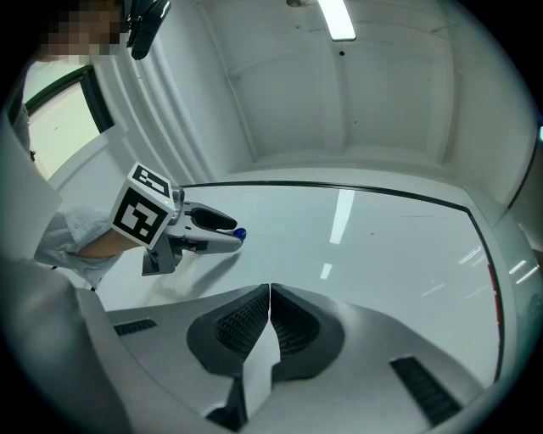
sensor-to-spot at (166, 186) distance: 0.138 m.
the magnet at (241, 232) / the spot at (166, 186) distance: 0.145 m.
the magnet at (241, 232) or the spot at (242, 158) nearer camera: The magnet at (241, 232).
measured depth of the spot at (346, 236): 0.206 m.
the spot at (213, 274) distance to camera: 0.218 m.
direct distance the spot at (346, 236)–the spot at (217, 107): 1.865 m.
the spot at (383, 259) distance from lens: 0.158 m.
